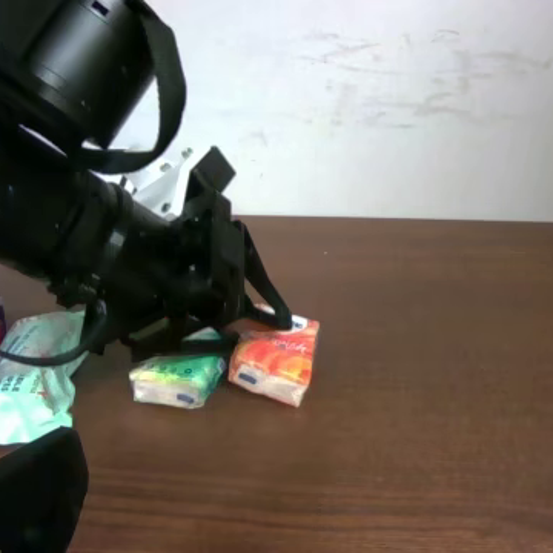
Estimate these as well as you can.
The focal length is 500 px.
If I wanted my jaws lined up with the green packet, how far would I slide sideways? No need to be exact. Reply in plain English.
Measured sideways from the fingers, the position of the green packet is 104 mm left.
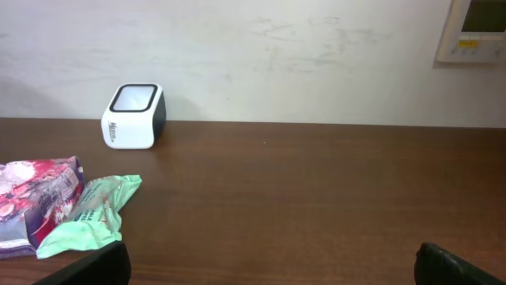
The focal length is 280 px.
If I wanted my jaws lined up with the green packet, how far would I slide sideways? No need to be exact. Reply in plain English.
Measured sideways from the fingers, the position of the green packet is 191 mm left.
